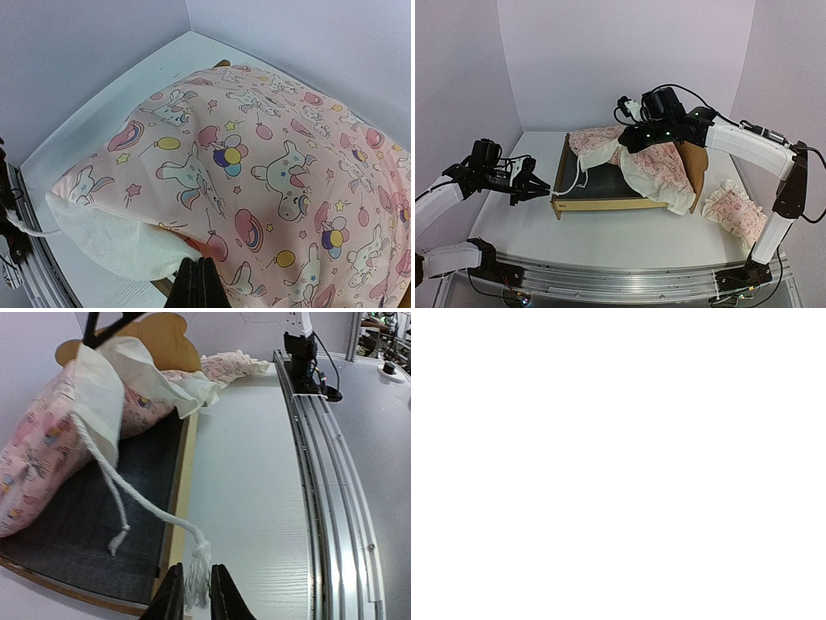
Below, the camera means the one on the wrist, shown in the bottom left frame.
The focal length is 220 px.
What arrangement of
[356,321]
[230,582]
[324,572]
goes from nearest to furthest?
[230,582]
[324,572]
[356,321]

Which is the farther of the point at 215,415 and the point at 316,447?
the point at 215,415

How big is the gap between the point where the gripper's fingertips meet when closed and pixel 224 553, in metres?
0.235

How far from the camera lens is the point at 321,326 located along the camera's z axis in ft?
1.970

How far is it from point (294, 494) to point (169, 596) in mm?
335

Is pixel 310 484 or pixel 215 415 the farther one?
pixel 215 415

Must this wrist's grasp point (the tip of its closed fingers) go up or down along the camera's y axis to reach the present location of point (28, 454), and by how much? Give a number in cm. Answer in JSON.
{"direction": "up", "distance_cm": 6.2}

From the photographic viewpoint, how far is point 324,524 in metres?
0.300

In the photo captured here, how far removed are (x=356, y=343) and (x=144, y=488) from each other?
869 mm

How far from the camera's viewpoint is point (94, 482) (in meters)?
0.347

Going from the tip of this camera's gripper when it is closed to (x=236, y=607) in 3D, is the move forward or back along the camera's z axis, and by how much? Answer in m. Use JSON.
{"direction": "back", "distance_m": 0.033}

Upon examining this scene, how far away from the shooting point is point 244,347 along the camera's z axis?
714mm

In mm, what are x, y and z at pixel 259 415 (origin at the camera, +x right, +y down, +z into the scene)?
(144, -112, 506)

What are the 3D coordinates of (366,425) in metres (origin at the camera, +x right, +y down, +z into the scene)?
(0.406, -0.090, 0.421)

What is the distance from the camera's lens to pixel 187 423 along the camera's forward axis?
37.5cm

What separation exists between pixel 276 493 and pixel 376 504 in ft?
0.624

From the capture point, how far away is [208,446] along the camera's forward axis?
46.3cm

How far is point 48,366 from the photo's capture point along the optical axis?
1.921ft

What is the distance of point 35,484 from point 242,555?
0.310 m

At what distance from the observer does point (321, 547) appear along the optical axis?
281 mm

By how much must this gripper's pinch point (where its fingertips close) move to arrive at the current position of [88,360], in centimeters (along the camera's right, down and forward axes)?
(-9.3, -13.8, 6.2)

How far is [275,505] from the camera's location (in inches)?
13.67

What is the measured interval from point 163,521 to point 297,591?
8.47 inches

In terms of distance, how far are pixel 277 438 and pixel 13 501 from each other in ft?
1.619

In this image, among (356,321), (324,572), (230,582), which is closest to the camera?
(230,582)

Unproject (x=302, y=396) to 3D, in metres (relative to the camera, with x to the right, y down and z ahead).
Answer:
(0.275, -0.175, 0.521)

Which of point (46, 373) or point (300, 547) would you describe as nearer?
point (300, 547)
